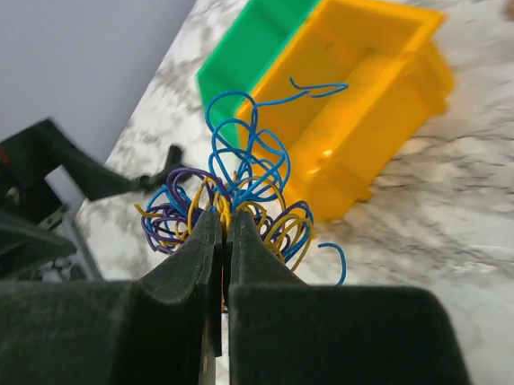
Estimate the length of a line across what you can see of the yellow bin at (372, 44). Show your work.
True size ≈ 13.0 cm
Edge pixels: (286, 47), (407, 138)
Size in the image = √((407 − 286)² + (138 − 47)²) = 151 px
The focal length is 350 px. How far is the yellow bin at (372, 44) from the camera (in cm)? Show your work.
Distance from the camera = focal length × true size / size in the image = 350 × 13.0 / 151 = 30.1 cm
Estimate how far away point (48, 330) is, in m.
0.031
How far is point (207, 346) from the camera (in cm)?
6.5
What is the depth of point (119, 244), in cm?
55.6
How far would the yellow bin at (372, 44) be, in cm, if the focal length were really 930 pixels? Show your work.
Distance from the camera = focal length × true size / size in the image = 930 × 13.0 / 151 = 80.1 cm
